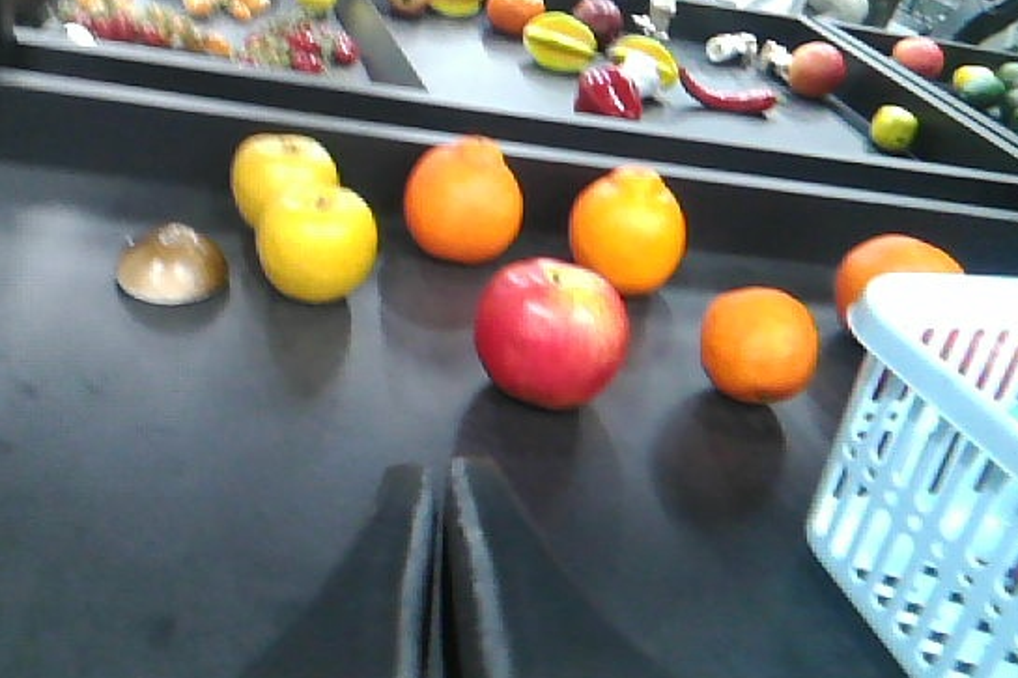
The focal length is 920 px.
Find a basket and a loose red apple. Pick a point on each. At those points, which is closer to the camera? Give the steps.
Basket: at (949, 307), depth ≈ 47.7 cm
Loose red apple: at (553, 329), depth ≈ 54.7 cm
Depths: 47.7 < 54.7
Answer: basket
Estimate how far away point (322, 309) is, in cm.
64.6
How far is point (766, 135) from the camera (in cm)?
121.1
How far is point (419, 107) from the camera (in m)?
0.878
